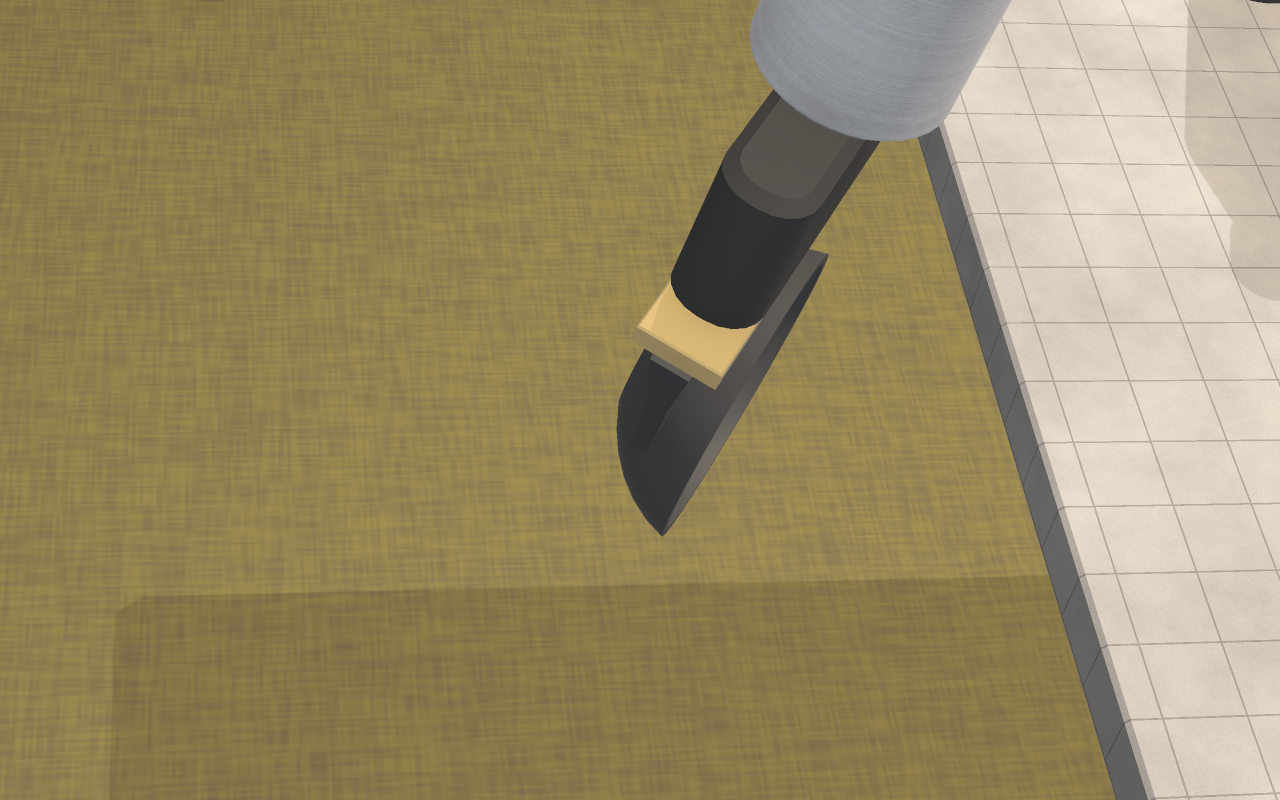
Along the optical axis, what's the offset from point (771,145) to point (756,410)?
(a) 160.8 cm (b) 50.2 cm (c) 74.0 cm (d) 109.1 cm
(a) 160.8 cm
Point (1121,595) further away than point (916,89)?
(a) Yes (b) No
(a) Yes
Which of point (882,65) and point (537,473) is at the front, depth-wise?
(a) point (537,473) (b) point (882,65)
(b) point (882,65)
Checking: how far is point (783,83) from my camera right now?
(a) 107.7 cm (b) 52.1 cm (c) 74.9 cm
(b) 52.1 cm
